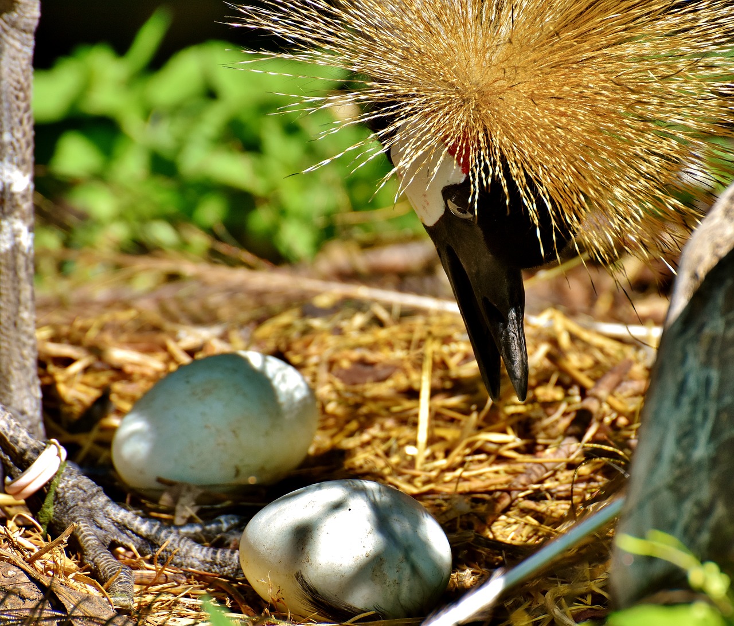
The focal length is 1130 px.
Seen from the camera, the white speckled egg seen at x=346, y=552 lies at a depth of 42.0 cm.
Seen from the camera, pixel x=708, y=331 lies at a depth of 35.0 cm.
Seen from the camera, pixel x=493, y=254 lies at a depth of 47.2 cm.
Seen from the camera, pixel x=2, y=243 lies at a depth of 49.1 cm.
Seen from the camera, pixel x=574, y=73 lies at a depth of 45.6 cm.
